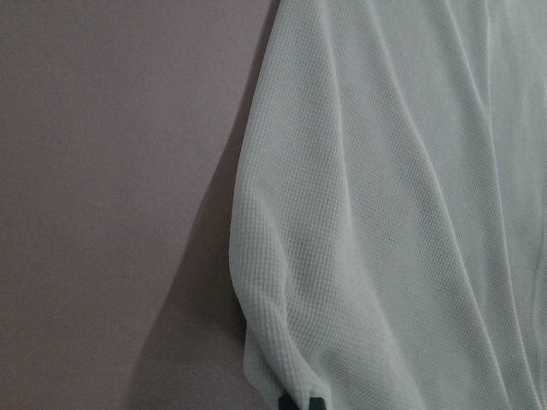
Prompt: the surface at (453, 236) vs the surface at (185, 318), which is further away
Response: the surface at (453, 236)

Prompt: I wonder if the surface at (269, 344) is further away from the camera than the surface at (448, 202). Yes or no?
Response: no

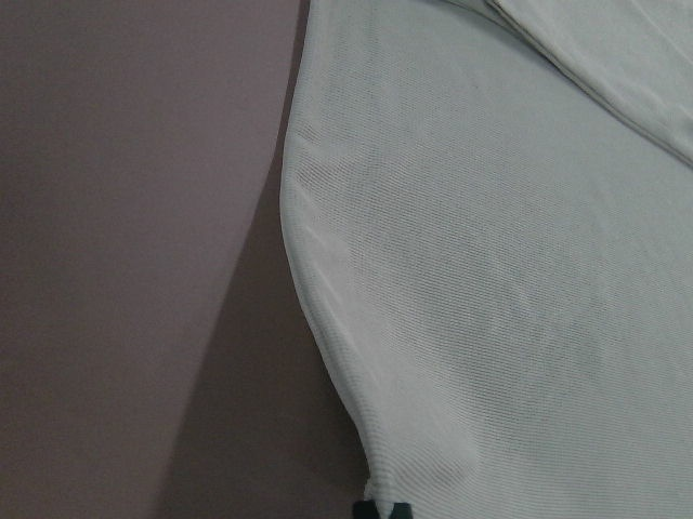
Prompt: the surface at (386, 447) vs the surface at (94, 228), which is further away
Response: the surface at (94, 228)

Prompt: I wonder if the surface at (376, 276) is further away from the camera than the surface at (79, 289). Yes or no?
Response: yes

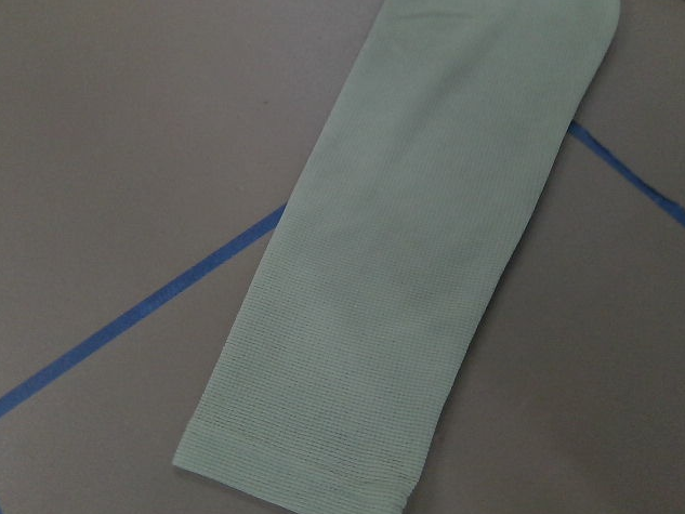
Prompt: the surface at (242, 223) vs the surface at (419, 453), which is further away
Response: the surface at (242, 223)

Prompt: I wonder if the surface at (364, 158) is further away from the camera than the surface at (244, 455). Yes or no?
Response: yes

